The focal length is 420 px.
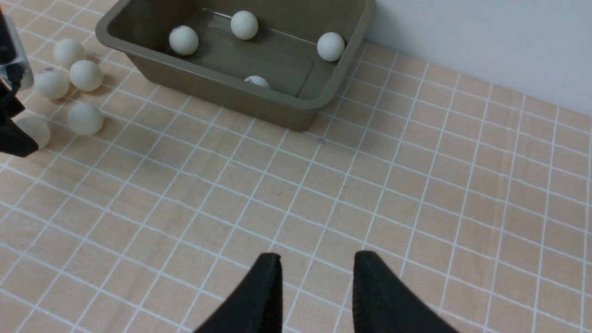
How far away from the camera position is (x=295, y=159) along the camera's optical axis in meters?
0.54

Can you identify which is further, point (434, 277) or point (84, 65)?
point (84, 65)

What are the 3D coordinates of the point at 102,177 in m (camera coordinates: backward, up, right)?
(-0.514, -0.004, -0.247)

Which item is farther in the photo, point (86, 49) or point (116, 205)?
point (86, 49)

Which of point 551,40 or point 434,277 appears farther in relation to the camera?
point 551,40

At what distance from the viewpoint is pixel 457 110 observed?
59.0cm

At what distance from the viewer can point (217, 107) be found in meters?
0.58

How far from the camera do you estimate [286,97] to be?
470 mm

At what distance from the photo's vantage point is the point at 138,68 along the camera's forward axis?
565 millimetres

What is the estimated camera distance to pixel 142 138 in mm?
546

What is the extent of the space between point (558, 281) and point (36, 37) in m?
0.78

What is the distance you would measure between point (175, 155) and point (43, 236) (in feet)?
0.56

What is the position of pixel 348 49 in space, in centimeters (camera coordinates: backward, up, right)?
(-51.4, 15.3, 5.3)

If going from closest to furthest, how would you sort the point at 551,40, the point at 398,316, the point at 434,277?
the point at 398,316 → the point at 434,277 → the point at 551,40

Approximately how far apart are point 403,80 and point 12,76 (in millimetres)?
480

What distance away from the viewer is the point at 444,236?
1.608 ft

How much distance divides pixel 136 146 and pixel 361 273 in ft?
1.63

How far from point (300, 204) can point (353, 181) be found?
73 millimetres

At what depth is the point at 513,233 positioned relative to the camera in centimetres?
49.6

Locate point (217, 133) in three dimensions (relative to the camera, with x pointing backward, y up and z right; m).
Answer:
(-0.553, 0.054, -0.115)

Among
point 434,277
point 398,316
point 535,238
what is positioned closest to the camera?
point 398,316

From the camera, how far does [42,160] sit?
1.718ft

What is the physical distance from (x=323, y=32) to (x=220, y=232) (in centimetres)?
33.8
